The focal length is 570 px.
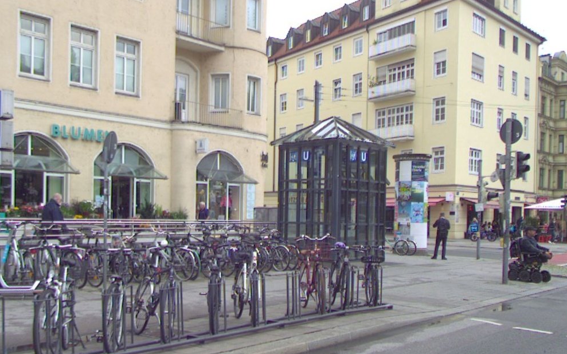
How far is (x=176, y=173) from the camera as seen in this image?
79.3 ft

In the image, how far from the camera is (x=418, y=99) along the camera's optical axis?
47294 millimetres

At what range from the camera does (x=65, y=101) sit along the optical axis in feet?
67.9

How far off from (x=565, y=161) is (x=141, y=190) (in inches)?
1908

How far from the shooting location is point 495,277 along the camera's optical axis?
15062 mm

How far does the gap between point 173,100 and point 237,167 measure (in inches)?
176

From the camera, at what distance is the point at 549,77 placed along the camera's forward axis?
189 ft

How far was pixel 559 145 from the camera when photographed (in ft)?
196

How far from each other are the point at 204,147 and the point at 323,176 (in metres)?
9.43

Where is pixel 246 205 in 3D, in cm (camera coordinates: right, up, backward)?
(-176, -127, -2674)

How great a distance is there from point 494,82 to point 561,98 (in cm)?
1499

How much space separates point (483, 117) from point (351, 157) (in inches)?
1361

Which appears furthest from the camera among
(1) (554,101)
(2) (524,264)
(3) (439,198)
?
(1) (554,101)

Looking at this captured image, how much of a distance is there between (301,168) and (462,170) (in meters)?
30.7

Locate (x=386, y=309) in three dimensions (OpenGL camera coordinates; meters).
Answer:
(1.59, -2.00, -9.04)

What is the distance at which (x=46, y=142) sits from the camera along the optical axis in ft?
67.8

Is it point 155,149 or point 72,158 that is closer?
point 72,158

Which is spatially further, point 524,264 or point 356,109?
point 356,109

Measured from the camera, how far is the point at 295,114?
59.6 metres

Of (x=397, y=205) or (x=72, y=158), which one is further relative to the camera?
(x=397, y=205)

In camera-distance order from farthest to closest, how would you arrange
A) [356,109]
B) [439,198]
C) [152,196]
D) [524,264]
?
[356,109], [439,198], [152,196], [524,264]

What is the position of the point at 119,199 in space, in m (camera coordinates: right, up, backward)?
(-7.04, -0.89, -23.77)

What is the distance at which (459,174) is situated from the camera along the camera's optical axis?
145ft
